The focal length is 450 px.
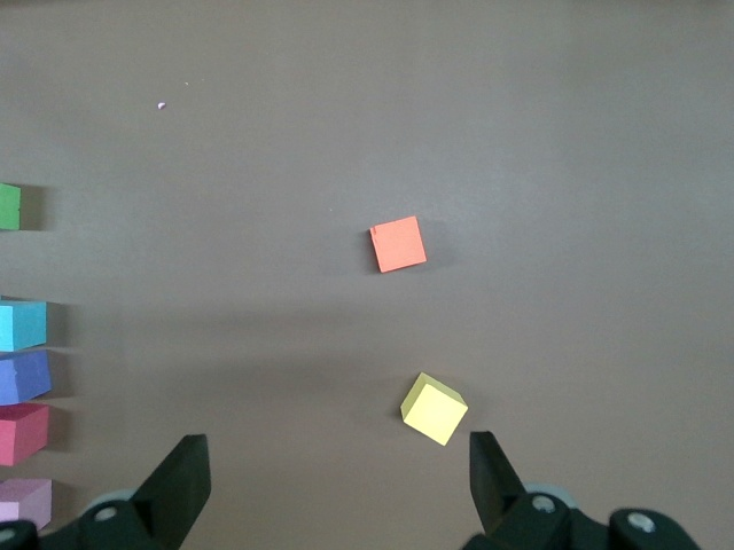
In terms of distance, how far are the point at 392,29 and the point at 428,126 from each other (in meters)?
0.141

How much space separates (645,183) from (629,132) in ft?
0.247

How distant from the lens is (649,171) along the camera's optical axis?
24.16 inches

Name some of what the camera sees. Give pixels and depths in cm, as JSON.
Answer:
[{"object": "loose orange cube", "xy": [397, 245], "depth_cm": 55.5}, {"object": "loose yellow cube", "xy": [434, 409], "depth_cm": 57.1}]

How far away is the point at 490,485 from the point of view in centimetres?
12.2

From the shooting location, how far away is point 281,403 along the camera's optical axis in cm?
62.9

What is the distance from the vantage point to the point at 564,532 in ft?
0.314

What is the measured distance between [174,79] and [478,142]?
425 millimetres

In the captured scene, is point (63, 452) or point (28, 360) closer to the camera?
point (28, 360)

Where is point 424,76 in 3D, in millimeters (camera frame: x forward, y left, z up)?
(606, -76, 275)

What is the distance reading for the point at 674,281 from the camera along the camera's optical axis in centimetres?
62.2

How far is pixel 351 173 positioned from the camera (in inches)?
24.08

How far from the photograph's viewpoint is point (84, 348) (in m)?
0.623

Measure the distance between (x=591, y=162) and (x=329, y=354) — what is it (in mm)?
453

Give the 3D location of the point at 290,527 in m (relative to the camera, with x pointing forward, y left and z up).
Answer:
(0.639, 0.115, -0.365)

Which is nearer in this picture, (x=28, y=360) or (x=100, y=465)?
(x=28, y=360)

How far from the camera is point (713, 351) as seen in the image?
62.9 cm
